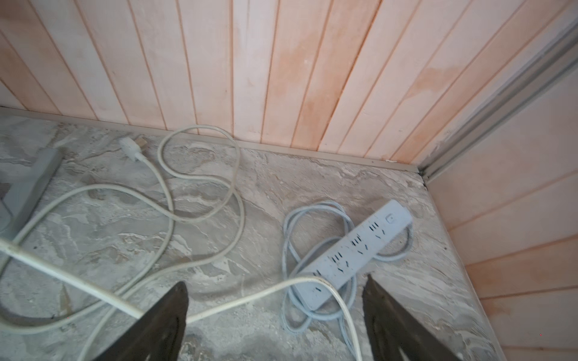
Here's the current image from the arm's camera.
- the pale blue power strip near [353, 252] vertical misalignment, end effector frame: Down 140 mm.
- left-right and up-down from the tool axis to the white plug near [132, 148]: Left 259 mm and down 28 mm.
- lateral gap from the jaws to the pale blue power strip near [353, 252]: Right 111 mm.
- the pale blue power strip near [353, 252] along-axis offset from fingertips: 161 mm.
